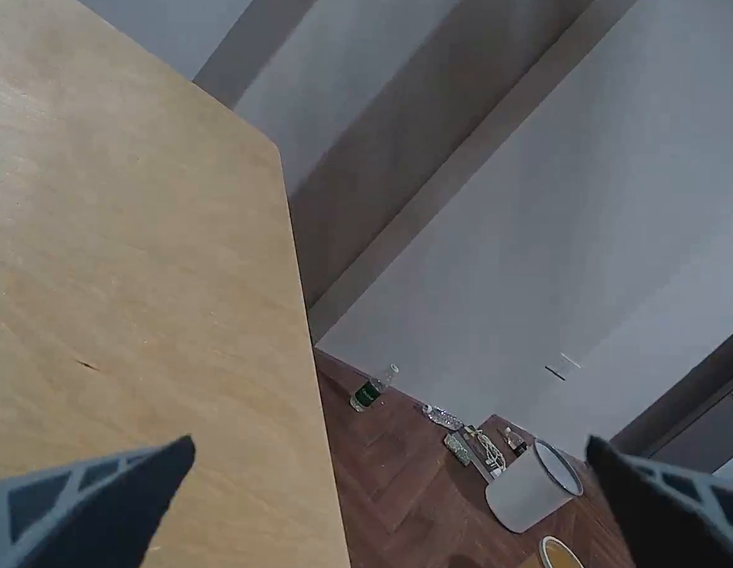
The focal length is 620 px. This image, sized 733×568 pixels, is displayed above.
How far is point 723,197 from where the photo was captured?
212.6 cm

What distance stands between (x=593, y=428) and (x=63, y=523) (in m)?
3.345

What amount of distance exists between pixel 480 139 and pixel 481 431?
4.081ft

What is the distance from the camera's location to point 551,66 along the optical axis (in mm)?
1793

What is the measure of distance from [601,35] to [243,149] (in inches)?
60.22

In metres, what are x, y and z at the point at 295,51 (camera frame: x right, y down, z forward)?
(-0.206, -0.658, 1.711)

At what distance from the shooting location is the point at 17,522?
3.09 inches

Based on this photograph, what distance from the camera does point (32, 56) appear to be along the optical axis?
0.362 metres

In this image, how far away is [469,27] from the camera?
1776 millimetres

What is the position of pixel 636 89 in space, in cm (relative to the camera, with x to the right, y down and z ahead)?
(82.2, -59.6, 179.5)

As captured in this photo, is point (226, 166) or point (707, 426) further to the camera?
point (707, 426)

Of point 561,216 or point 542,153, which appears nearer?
point 542,153

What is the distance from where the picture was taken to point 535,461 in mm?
2012

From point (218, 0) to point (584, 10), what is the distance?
44.08 inches

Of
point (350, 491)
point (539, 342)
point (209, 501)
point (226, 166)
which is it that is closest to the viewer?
point (209, 501)

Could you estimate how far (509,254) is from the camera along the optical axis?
2047mm

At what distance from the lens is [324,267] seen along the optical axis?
214.7 centimetres

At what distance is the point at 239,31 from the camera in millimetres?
1646

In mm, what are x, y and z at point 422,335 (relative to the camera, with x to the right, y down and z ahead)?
(196, 185, 2164)

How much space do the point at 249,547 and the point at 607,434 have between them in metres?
3.326

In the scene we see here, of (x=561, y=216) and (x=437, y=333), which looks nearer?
(x=561, y=216)

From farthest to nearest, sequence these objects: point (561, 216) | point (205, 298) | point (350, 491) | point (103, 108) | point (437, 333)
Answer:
point (437, 333), point (561, 216), point (350, 491), point (103, 108), point (205, 298)

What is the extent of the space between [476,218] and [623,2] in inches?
30.22
